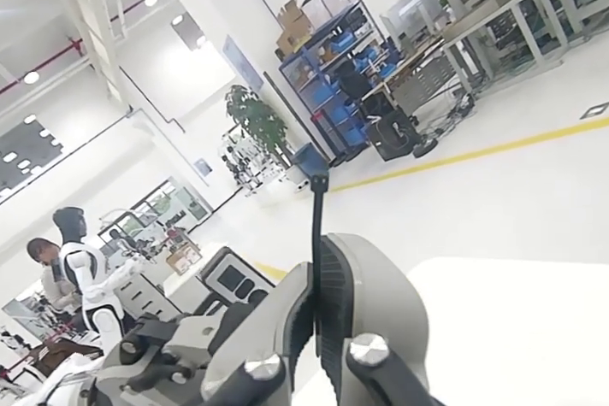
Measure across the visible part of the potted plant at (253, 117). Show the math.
Physical span ≈ 124.6 cm
Opposite edges: (228, 92), (291, 155)
Span in pixels = √((291 − 228)² + (155 − 92)²) = 89 px
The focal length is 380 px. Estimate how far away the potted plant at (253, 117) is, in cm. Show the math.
Depth = focal length × physical span ÷ span in pixels = 380 × 124.6 ÷ 89 = 532.0 cm
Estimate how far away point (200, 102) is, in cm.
645.5
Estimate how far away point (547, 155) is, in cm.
209.4
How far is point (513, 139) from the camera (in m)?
2.52
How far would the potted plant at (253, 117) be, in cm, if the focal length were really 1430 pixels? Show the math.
Depth = focal length × physical span ÷ span in pixels = 1430 × 124.6 ÷ 89 = 2002.0 cm
